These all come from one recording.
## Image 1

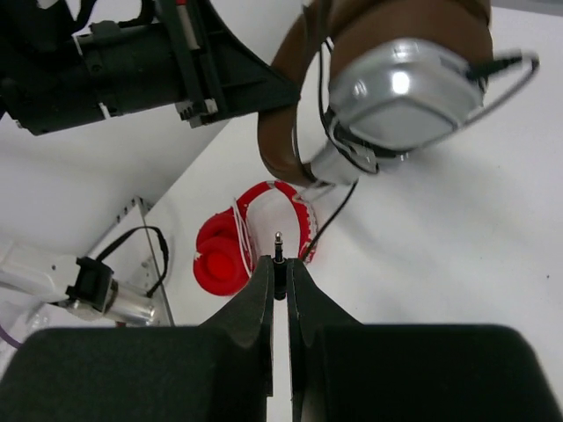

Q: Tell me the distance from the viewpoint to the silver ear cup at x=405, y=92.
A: 0.157m
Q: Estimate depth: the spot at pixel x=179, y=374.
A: 0.034m
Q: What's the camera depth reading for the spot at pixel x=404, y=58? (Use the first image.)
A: 0.154m
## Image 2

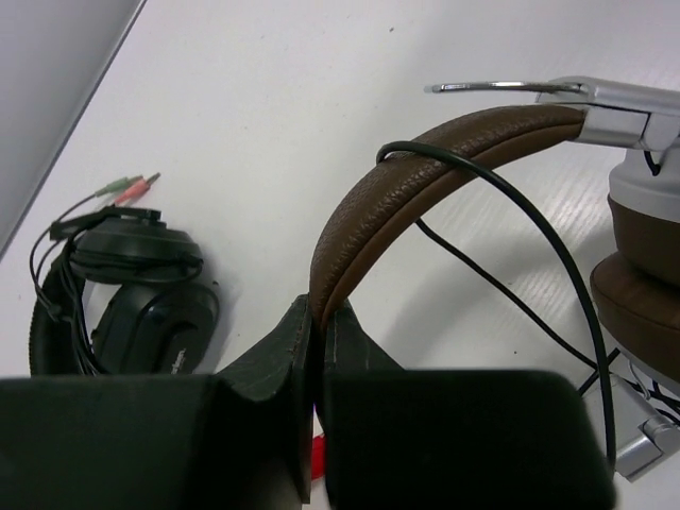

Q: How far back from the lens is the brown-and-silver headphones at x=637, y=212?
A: 0.129m
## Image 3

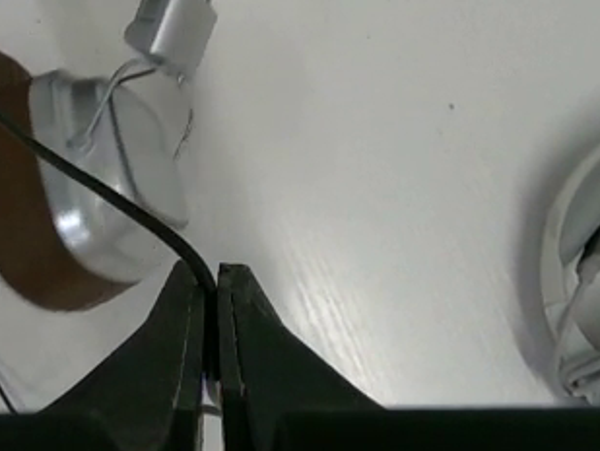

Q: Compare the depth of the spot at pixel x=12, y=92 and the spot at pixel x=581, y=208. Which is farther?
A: the spot at pixel x=581, y=208
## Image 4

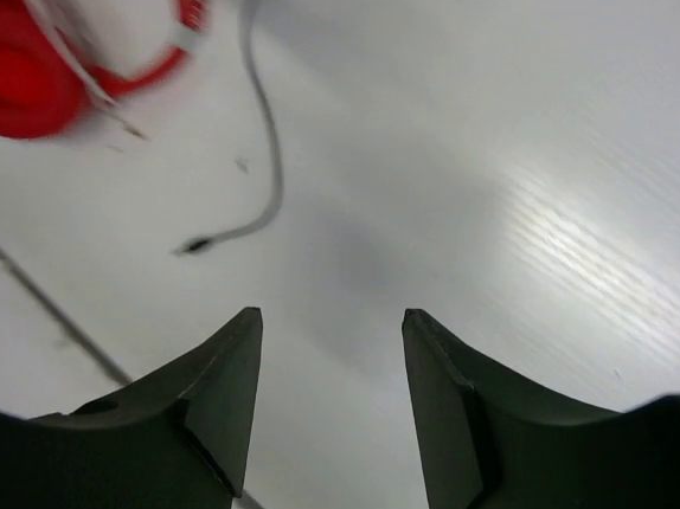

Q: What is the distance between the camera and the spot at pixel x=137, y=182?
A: 0.350m
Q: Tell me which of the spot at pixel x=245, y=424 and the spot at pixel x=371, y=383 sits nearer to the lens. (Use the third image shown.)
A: the spot at pixel x=245, y=424
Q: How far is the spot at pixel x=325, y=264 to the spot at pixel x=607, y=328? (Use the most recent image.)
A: 0.174m
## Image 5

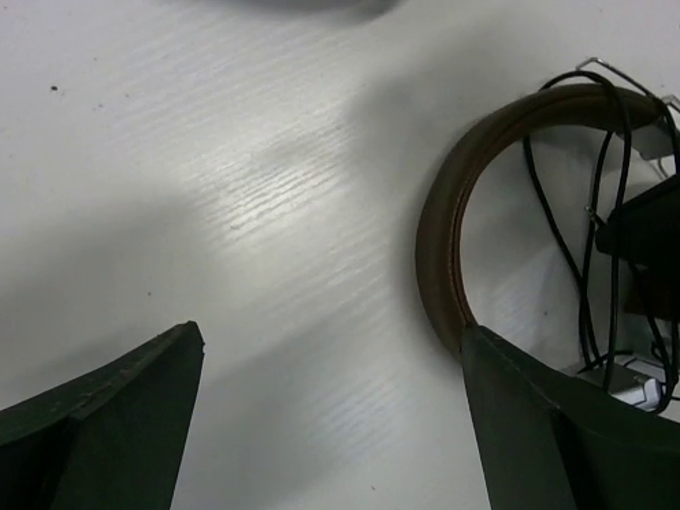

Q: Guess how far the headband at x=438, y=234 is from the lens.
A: 0.221m
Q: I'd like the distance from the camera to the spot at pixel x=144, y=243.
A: 0.206m
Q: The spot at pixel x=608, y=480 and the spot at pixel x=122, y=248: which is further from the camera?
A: the spot at pixel x=122, y=248
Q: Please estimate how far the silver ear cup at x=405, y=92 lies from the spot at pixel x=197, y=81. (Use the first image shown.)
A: 0.146m
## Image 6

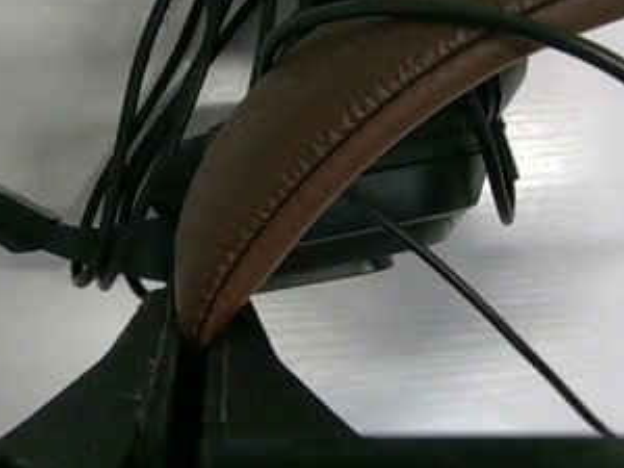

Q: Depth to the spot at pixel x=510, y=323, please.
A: 0.295m
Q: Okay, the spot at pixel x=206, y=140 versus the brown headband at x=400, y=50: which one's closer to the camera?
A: the brown headband at x=400, y=50
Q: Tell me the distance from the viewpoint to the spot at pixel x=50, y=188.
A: 0.241m
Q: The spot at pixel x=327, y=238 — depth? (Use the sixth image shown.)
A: 0.198m
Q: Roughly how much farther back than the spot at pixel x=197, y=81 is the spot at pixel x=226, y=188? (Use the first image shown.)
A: 0.430m
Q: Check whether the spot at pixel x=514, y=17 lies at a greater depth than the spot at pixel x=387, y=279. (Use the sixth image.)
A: no
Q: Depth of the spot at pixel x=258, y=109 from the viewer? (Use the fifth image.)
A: 0.218m
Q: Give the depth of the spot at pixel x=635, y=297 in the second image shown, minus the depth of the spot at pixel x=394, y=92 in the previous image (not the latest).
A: -0.085m
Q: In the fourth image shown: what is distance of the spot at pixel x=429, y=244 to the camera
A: 0.292m
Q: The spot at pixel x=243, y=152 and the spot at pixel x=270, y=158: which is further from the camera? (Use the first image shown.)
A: the spot at pixel x=243, y=152
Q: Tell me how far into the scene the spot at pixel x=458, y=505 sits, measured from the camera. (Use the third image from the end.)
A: 0.084m
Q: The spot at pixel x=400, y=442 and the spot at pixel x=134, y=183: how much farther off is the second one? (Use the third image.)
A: 0.184m
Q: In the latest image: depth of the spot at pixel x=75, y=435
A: 0.082m
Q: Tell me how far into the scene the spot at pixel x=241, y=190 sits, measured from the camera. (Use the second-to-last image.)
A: 0.216m
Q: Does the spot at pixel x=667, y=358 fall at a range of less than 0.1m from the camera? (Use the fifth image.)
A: no
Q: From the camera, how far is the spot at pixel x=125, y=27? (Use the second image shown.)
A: 0.436m
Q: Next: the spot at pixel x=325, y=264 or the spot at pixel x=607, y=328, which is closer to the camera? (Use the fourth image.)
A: the spot at pixel x=607, y=328
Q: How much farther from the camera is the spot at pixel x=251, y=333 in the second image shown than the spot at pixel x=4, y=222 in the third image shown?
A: 0.073m
